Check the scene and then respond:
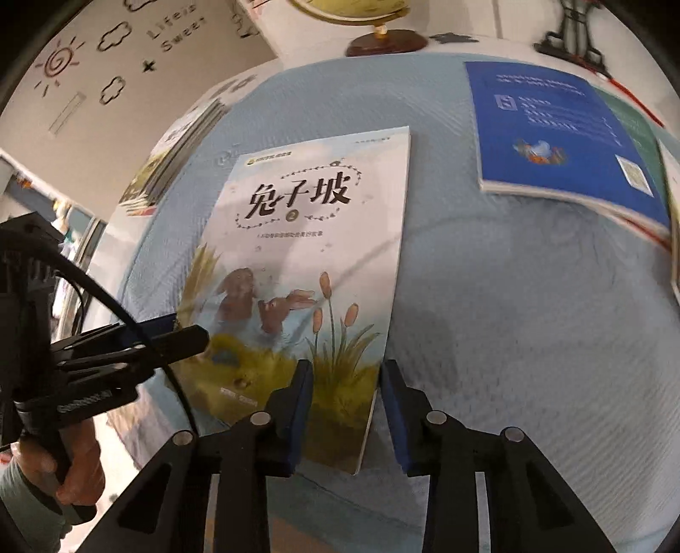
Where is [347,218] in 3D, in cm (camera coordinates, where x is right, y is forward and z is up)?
(0.3, 15.2, 5.0)

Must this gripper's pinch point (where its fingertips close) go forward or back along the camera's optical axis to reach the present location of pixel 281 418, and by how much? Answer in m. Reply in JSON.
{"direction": "back", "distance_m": 0.053}

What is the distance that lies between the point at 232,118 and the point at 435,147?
0.314 meters

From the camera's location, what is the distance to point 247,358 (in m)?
0.147

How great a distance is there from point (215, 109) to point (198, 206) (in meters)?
0.262

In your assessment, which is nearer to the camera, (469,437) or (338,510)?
(469,437)

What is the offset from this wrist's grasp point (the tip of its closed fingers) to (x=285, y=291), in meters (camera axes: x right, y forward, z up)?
(-0.035, 0.022, 0.043)

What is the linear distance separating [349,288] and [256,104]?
33.0 cm

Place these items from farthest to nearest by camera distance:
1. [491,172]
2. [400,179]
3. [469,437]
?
1. [400,179]
2. [491,172]
3. [469,437]

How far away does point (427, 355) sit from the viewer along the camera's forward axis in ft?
0.376

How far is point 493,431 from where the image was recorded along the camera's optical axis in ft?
0.304

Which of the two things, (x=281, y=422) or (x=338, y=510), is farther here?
(x=338, y=510)

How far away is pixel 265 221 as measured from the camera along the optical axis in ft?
0.581

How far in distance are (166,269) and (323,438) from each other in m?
0.212

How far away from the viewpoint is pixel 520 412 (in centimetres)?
9.0

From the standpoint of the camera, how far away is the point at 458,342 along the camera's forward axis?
0.111m

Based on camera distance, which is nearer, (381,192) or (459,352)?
(459,352)

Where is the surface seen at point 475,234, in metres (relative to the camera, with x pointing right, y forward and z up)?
(0.069, 0.123, 0.036)

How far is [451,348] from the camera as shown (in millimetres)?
112

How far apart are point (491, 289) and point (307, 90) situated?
1.004 ft

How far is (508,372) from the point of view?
9.8 cm

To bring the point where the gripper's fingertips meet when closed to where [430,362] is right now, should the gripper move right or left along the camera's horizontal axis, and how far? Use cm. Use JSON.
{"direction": "right", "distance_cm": 3.9}

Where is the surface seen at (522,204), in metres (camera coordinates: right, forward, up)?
(0.102, 0.117, 0.056)

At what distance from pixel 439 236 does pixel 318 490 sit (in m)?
0.146

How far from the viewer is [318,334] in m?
0.137

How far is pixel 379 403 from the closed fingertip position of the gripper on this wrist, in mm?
24

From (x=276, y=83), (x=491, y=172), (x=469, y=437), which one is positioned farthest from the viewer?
(x=276, y=83)
